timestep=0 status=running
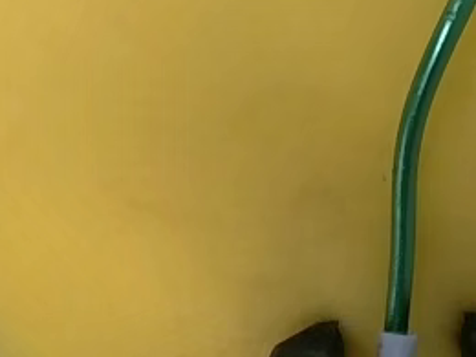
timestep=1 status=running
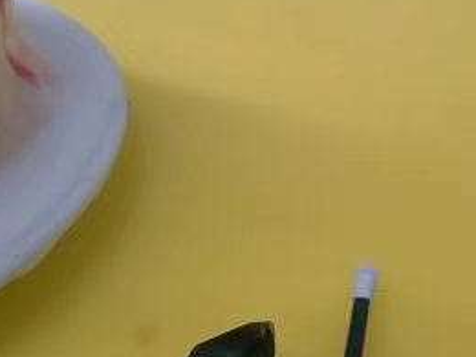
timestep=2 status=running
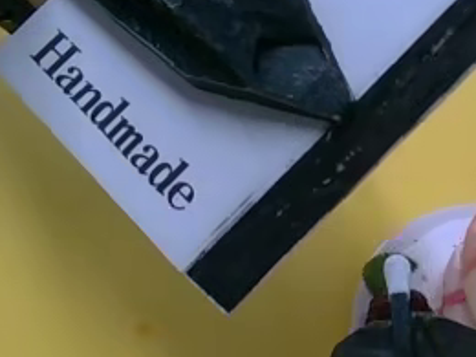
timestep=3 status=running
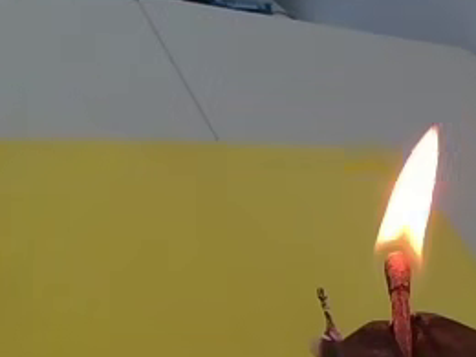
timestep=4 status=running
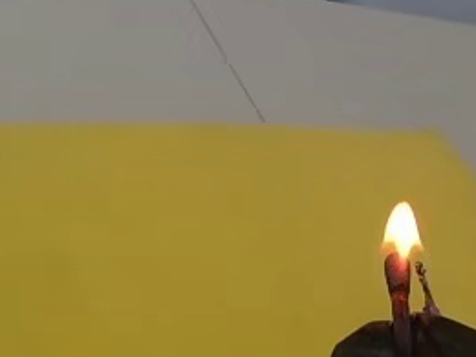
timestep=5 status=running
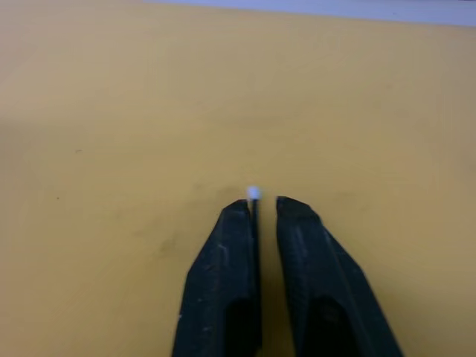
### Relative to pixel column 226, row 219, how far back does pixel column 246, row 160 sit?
approx. 40 millimetres

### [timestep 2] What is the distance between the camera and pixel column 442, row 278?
approx. 210 millimetres

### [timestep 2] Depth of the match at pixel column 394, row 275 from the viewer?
approx. 102 millimetres

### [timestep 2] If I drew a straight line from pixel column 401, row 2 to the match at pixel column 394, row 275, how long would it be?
approx. 57 millimetres

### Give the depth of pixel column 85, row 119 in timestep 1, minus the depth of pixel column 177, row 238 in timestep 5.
38 millimetres

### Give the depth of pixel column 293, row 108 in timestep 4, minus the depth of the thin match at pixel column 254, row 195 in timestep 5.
379 millimetres

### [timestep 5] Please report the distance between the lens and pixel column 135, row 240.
approx. 97 millimetres

